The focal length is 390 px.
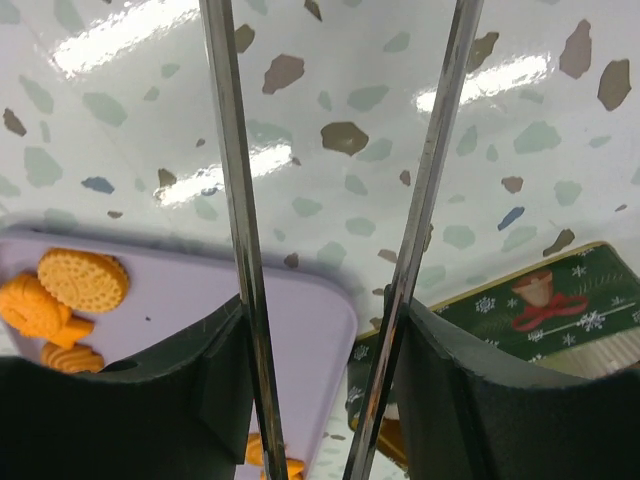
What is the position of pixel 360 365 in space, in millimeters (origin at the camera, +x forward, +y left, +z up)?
(244, -20, -74)

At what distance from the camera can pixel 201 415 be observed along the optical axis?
0.245 ft

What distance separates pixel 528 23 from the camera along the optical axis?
0.15m

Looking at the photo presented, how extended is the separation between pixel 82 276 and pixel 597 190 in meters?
0.27

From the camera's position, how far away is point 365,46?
0.15 metres

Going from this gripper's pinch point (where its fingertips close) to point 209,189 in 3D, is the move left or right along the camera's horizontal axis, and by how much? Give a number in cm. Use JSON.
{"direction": "left", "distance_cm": 5.8}

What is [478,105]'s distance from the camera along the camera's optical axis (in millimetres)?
166

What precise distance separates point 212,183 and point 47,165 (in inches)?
3.20

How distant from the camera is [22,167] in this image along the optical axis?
192mm

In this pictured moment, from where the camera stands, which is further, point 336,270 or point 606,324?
point 336,270

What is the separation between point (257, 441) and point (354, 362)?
152mm

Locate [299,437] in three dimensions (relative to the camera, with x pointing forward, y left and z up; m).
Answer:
(0.341, 0.025, -0.167)

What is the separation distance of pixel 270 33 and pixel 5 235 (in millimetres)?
183

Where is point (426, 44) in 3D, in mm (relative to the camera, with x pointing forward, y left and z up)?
(153, -38, 79)

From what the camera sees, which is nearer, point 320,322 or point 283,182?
point 283,182

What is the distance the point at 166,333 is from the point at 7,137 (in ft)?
0.46

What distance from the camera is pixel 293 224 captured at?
0.21m

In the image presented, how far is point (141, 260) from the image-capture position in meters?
0.22

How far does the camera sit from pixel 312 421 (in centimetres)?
32.4

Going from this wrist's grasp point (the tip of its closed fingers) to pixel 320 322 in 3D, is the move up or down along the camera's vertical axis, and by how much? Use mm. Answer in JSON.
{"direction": "down", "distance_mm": 30}

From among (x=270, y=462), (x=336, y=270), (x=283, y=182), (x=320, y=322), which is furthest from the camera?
(x=320, y=322)

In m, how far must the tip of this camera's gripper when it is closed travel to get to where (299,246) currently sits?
0.07

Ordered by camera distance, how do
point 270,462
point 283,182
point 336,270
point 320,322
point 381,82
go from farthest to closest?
point 320,322
point 336,270
point 283,182
point 381,82
point 270,462

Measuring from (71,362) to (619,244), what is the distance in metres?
0.35

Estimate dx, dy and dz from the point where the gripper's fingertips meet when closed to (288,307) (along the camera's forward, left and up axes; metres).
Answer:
(0.092, 0.023, -0.020)

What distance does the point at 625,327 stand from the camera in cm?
17.0

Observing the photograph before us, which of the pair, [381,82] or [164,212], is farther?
[164,212]
